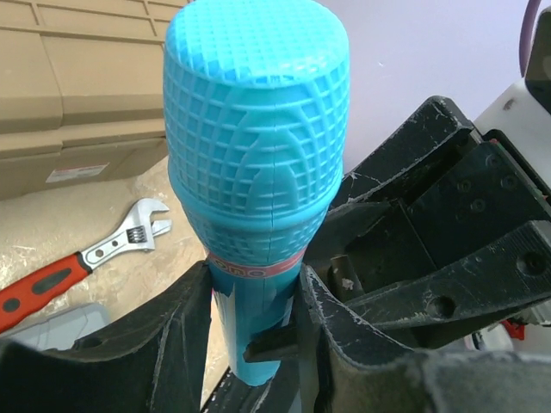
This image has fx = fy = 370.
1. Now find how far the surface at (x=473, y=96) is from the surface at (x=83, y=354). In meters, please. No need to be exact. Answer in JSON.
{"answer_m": 0.67}
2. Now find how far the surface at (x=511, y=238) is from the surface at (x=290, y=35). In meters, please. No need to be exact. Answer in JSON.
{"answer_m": 0.10}
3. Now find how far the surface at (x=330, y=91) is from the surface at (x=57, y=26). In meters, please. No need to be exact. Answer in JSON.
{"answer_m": 0.25}
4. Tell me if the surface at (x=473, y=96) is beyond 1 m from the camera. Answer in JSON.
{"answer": false}
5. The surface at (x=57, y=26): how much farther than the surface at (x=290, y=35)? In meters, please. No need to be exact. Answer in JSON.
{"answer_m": 0.17}
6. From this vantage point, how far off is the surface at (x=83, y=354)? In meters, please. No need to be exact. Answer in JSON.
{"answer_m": 0.06}
